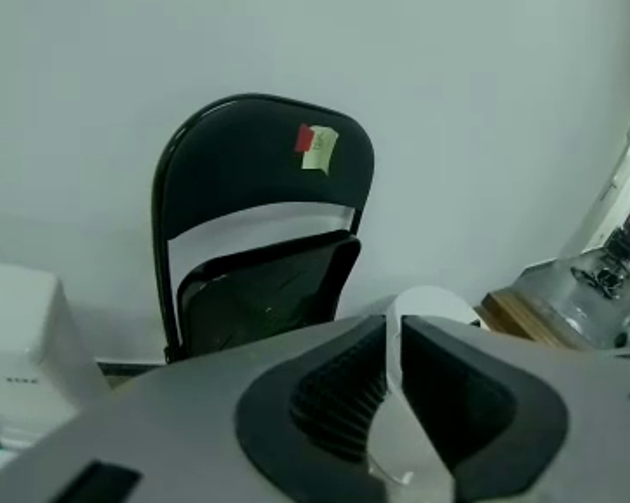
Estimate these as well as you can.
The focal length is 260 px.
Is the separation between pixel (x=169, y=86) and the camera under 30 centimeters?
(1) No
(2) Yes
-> 1
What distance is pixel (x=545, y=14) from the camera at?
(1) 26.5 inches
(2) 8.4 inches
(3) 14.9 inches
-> 3
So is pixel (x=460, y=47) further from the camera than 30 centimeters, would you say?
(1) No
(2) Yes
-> 2
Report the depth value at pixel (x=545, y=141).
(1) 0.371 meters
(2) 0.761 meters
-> 2
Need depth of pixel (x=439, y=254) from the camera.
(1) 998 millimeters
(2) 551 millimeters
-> 1
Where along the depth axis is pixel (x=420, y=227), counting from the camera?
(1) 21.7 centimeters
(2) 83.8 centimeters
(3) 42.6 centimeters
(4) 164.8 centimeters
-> 2
